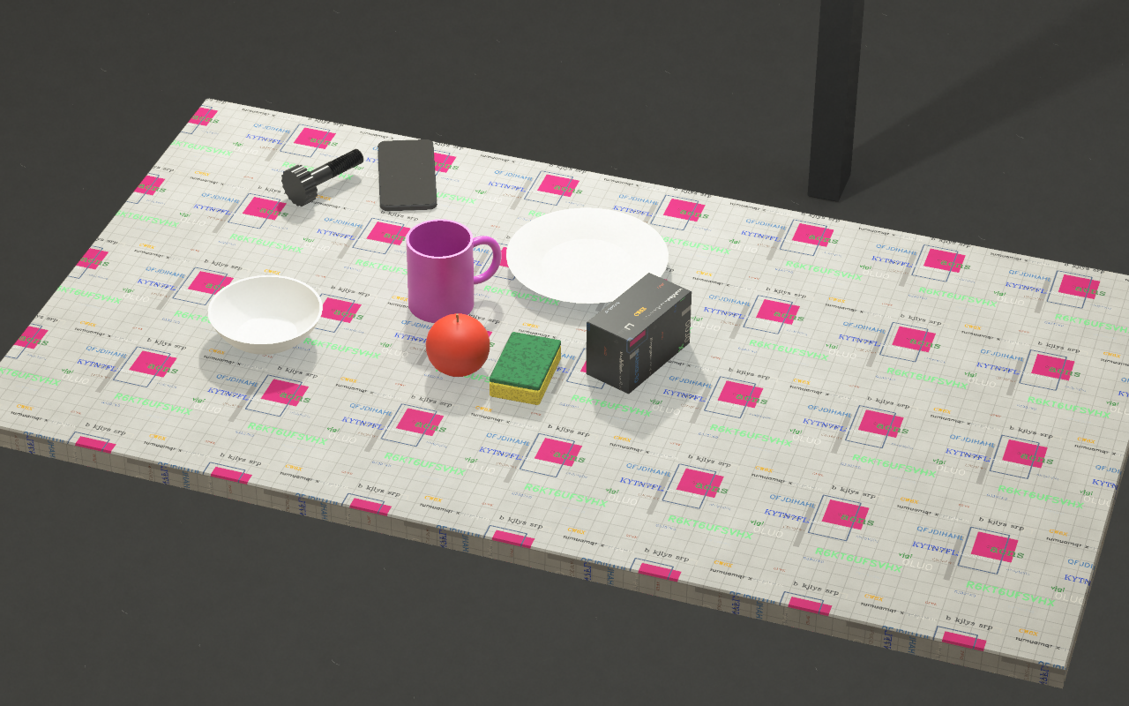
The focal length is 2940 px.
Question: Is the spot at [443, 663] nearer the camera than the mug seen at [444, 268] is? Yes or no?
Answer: no

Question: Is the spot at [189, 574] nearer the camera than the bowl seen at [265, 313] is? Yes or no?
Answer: no

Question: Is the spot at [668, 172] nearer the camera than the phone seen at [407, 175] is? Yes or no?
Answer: no

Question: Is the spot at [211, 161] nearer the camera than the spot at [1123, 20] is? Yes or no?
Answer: yes

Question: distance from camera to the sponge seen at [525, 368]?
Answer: 327 centimeters

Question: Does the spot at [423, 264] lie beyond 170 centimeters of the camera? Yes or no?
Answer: yes

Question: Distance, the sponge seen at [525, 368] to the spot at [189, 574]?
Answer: 127 centimeters

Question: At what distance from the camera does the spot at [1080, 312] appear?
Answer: 340 centimeters

